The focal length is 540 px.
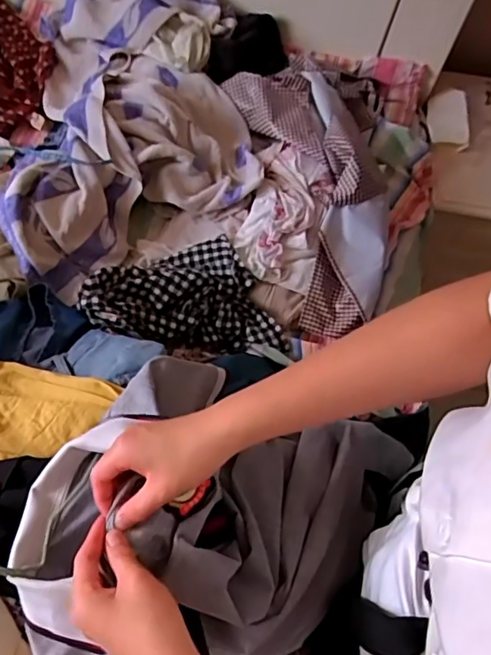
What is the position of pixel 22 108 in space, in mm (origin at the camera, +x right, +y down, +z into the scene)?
(-443, -427, 1023)

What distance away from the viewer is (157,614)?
358 millimetres

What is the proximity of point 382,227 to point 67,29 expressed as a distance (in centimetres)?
74.9

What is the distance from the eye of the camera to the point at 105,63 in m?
1.071

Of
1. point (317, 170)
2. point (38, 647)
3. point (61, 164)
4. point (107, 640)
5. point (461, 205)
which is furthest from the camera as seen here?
point (461, 205)

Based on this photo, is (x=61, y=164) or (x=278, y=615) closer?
(x=278, y=615)

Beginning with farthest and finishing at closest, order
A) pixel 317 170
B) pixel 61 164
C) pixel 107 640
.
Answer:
1. pixel 317 170
2. pixel 61 164
3. pixel 107 640

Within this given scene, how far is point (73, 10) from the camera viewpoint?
3.545 feet

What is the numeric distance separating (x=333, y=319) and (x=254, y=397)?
1.760 feet

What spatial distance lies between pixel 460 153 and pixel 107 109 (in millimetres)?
710

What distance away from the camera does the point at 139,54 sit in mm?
1090

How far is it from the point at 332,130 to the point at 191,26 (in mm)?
348

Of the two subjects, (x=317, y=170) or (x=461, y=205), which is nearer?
(x=317, y=170)

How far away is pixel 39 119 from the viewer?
40.55 inches

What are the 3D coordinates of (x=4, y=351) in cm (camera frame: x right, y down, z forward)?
(-32.2, 3.1, 67.5)

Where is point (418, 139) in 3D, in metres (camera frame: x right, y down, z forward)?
(0.323, -0.365, 1.119)

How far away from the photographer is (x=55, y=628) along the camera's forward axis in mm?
442

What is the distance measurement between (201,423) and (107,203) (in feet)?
2.002

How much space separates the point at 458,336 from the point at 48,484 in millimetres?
394

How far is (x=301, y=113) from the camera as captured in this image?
1047 mm

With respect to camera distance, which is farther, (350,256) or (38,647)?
(350,256)

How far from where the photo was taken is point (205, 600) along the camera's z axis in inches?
17.83

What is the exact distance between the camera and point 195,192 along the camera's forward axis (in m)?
1.001
